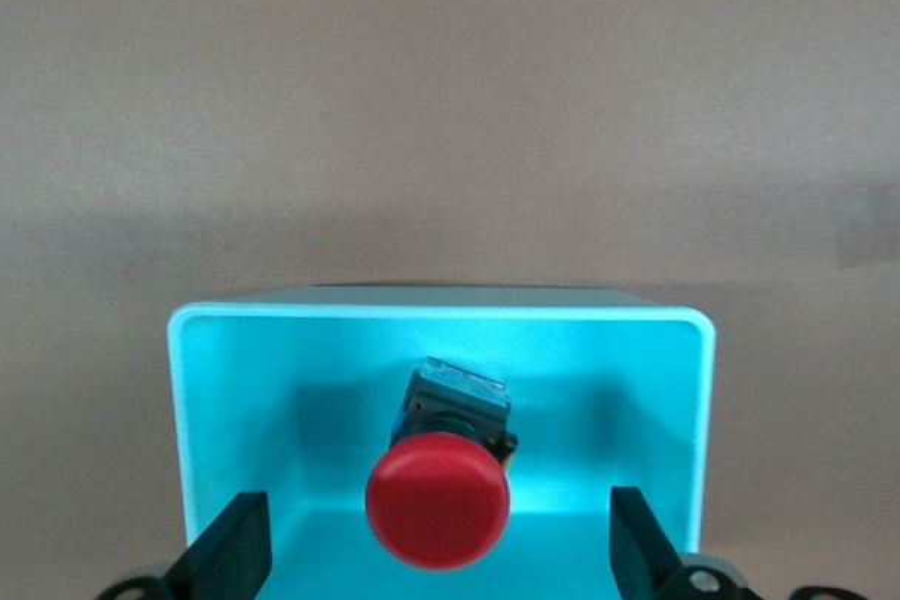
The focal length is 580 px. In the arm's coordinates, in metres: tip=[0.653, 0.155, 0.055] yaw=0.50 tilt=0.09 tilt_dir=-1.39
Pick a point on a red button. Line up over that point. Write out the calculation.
Red button: pixel (436, 493)
Where the gripper would land: (443, 503)
Error right in the image: about -0.001 m
Error up in the image: about 0.009 m
Image right, in the arm's axes = (cos(yaw), sin(yaw)) = (cos(0.50), sin(0.50)) = (0.878, 0.479)
Image up, in the arm's axes = (-sin(yaw), cos(yaw)) = (-0.479, 0.878)
Move = error right * image right + error up * image up = -0.001 * (0.878, 0.479) + 0.009 * (-0.479, 0.878) = (-0.005, 0.007) m
New position = tip + move = (0.653, 0.155) + (-0.005, 0.007) = (0.648, 0.162) m
Distance to move = sqrt((-0.005)^2 + 0.007^2) = 0.009 m
Lined up before moving (within 0.02 m)? 0.009 < 0.02, so yes
